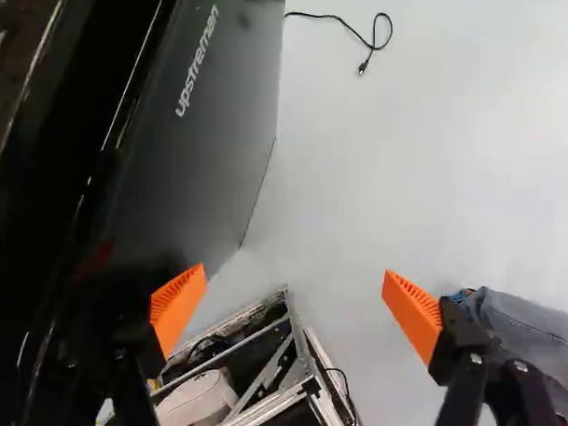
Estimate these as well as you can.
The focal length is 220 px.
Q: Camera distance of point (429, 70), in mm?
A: Roughly 971 mm.
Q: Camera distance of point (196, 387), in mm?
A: Roughly 450 mm.
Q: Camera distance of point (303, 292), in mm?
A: Roughly 895 mm.
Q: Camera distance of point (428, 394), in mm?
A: Roughly 915 mm.
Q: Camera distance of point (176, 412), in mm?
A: Roughly 411 mm.
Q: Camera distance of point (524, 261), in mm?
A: Roughly 985 mm.
